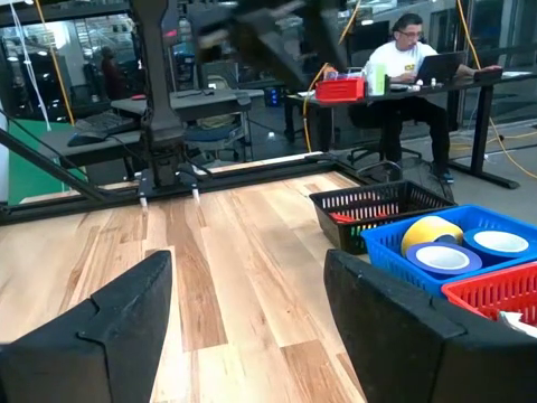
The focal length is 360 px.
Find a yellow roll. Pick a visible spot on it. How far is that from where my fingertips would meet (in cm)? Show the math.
Where the fingertips would meet: at (254, 265), depth ≈ 10.9 cm
Yellow roll: at (432, 230), depth ≈ 37.9 cm
Ahead = object depth - fingertip depth = 37.9 - 10.9 = 27.0 cm
Right of the fingertips ≈ 21.4 cm
Down from the fingertips ≈ 0.9 cm
Distance = √(ahead² + right² + down²) = √(27.0² + 21.4² + 0.9²) = 34.5 cm
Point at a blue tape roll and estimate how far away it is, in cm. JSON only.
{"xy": [499, 246], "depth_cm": 34.5}
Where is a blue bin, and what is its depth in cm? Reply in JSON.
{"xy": [470, 216], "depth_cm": 41.7}
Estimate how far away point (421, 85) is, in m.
2.47
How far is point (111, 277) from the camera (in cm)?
48.3
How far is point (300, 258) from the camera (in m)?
0.47
